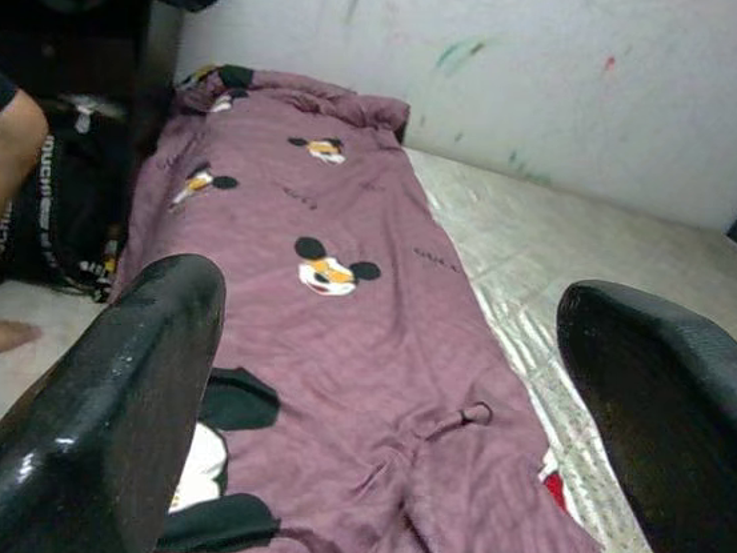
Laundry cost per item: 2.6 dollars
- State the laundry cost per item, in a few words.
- 2.6 dollars
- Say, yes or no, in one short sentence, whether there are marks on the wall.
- Yes, the wall has some coloured marks on it.
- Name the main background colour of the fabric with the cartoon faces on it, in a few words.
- Dusty purple
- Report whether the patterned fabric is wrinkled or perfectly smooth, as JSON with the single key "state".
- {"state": "wrinkled"}
- how far away is pixel (135,248) from the camera in this shot
Tell me briefly.
- 116.5 centimeters or so.
